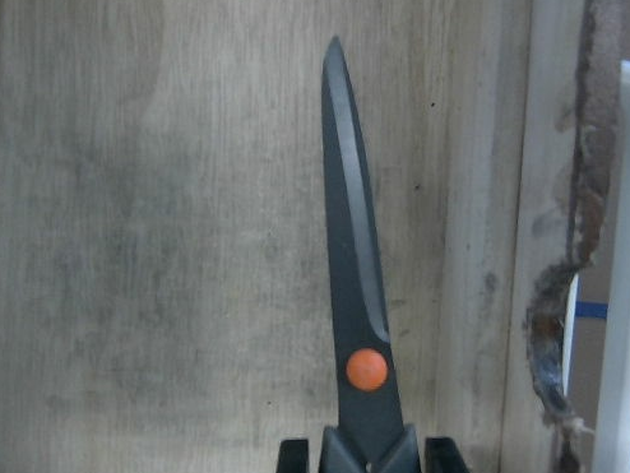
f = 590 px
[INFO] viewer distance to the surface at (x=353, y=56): 20.7 cm.
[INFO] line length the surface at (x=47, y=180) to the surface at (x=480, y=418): 16.0 cm.
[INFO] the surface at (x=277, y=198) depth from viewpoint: 20.7 cm.
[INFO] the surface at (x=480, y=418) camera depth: 18.3 cm.
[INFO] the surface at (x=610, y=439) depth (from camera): 18.9 cm.
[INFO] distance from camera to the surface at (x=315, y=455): 20.9 cm.
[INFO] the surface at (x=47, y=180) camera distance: 19.8 cm.
